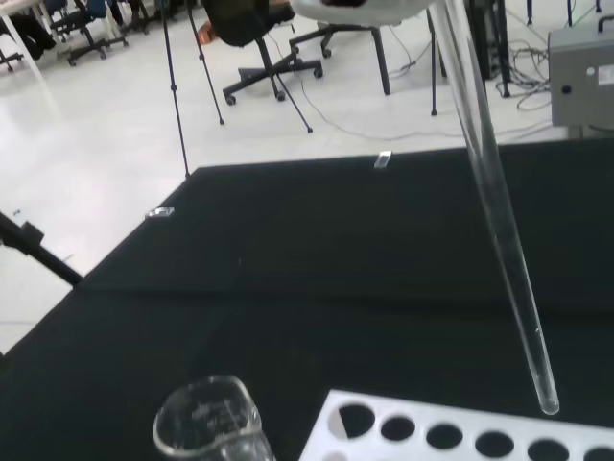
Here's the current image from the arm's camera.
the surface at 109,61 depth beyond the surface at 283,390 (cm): 506
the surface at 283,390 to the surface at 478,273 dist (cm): 23
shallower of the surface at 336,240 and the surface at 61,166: surface at 336,240
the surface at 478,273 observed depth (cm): 60
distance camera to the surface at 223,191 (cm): 93
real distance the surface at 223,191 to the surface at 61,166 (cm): 290
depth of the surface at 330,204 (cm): 81
